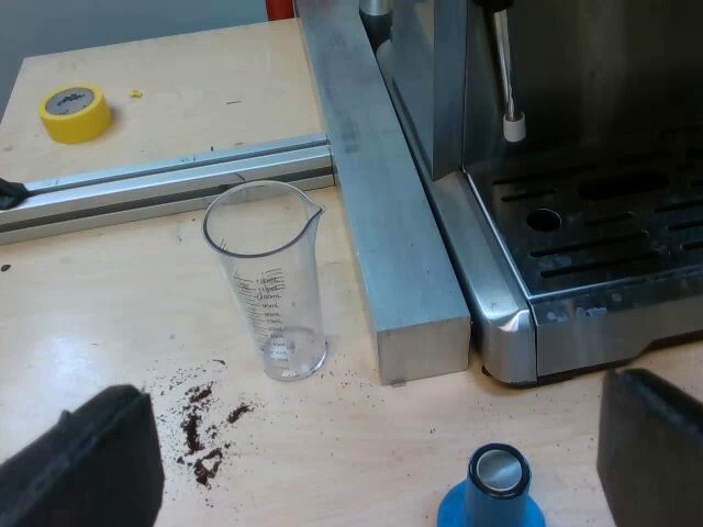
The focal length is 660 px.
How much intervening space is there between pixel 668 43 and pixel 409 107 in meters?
0.163

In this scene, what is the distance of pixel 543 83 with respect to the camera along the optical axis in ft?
1.270

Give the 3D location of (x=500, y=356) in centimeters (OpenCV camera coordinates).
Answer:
(7.5, 4.1, 35.7)

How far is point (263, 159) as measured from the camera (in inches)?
19.70

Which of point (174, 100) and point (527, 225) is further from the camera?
point (174, 100)

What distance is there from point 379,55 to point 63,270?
0.968ft

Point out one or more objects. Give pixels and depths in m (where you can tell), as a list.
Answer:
- blue tamper (489,489): 0.265 m
- aluminium rail (385,209): 0.413 m
- espresso machine (516,318): 0.342 m
- steam wand (505,78): 0.372 m
- clear measuring glass (269,284)
- yellow tape roll (75,113): 0.567 m

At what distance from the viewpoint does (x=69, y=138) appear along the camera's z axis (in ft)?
1.890

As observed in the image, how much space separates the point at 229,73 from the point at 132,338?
12.53 inches

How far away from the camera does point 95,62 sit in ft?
2.216

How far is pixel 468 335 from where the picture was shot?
14.30 inches

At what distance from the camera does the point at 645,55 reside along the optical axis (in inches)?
15.31

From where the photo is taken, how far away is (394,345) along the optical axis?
1.180 feet

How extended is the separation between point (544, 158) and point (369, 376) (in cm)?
17.5

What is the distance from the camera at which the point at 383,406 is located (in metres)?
0.376

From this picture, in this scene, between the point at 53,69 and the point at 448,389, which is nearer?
the point at 448,389

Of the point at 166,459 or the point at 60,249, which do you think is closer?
the point at 166,459

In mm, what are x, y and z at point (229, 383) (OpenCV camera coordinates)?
(-78, 61, 395)
